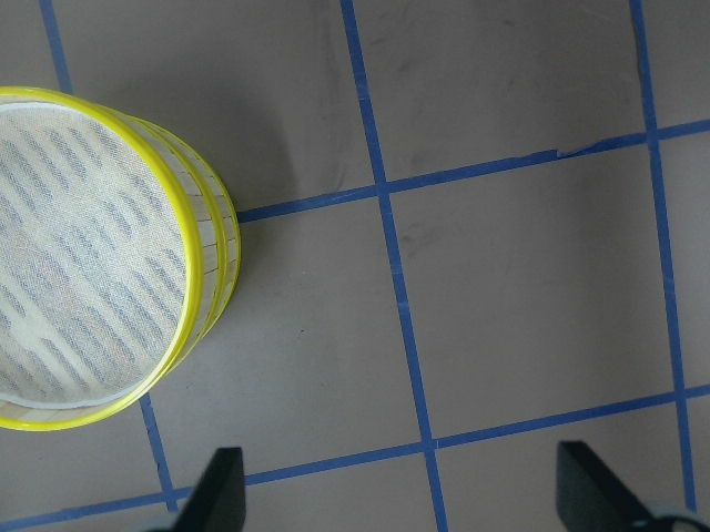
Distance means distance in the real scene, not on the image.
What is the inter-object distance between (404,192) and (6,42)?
1.145 feet

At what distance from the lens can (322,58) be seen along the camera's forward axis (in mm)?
421

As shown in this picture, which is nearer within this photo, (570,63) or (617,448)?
(570,63)

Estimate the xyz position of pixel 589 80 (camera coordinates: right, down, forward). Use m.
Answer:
(0.191, -0.153, 0.428)

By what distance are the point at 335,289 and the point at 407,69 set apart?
0.642ft

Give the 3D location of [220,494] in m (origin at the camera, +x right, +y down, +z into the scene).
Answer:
(-0.033, 0.054, 0.119)

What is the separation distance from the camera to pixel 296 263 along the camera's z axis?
445mm

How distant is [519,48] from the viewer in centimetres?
42.4

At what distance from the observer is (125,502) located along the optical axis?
0.473m

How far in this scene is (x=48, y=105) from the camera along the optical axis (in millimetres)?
338

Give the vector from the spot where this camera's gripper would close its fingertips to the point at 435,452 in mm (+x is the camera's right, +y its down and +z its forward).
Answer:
(57, 116, 313)

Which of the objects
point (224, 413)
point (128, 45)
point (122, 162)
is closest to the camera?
point (122, 162)

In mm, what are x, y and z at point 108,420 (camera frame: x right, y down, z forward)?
(-229, 143, 461)

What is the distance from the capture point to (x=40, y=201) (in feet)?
1.139

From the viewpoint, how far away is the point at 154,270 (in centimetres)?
35.5

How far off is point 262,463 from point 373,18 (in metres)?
0.401

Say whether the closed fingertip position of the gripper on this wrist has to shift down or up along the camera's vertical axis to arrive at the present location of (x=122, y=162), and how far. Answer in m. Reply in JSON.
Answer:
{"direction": "up", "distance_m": 0.127}

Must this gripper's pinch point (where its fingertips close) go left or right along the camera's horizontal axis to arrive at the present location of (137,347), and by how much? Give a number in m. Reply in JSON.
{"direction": "left", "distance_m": 0.169}

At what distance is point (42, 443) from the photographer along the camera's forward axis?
463 mm

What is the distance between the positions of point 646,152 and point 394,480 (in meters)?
0.368

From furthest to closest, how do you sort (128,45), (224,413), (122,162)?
(224,413)
(128,45)
(122,162)

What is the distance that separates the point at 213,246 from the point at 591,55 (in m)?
0.343

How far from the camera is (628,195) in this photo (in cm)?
44.3

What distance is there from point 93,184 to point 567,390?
1.389 ft

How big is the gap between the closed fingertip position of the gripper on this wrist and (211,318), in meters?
0.261

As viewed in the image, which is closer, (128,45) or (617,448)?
(128,45)

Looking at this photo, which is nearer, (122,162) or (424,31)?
(122,162)
